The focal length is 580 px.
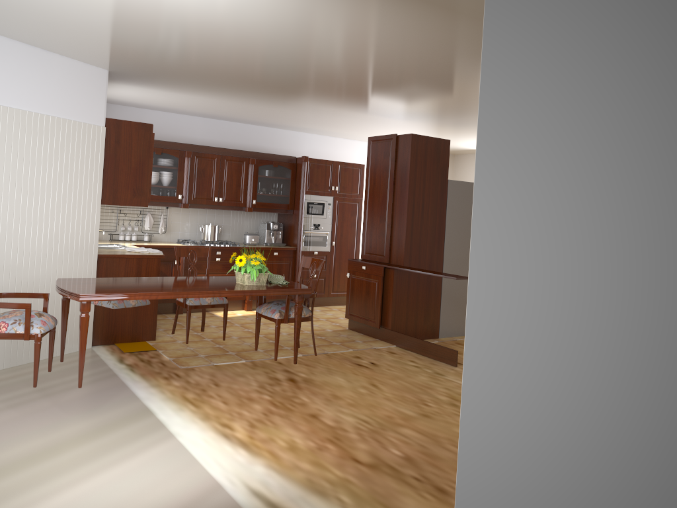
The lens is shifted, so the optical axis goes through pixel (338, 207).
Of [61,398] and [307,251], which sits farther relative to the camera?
[307,251]

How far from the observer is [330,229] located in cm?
811

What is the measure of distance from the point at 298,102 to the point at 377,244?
1.77 m

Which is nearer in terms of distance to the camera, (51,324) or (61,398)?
(51,324)

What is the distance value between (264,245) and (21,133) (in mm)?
3823

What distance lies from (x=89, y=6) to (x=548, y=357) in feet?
10.4

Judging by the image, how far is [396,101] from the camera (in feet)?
18.9

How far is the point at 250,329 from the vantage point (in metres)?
6.28

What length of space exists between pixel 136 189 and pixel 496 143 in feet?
14.6

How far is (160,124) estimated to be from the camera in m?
7.32

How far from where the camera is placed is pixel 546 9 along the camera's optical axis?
168 centimetres

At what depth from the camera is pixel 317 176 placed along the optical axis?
796 centimetres

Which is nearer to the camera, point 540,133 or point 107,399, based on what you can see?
point 540,133

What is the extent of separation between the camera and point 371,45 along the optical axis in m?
3.92

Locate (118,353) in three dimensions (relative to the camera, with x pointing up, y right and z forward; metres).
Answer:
(-1.25, -1.89, 5.01)

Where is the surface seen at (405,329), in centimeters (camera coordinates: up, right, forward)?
(-129, 71, 615)

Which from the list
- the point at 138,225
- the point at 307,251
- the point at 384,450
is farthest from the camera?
the point at 307,251

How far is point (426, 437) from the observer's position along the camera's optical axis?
353 cm

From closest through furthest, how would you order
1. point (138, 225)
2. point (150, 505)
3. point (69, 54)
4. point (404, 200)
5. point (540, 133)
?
point (540, 133) → point (150, 505) → point (69, 54) → point (404, 200) → point (138, 225)

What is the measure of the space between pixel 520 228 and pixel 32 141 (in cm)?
409

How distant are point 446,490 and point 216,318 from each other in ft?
14.4

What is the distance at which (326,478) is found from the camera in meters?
2.91

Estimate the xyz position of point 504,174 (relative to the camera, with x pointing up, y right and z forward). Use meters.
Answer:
(0.09, 0.46, 1.60)
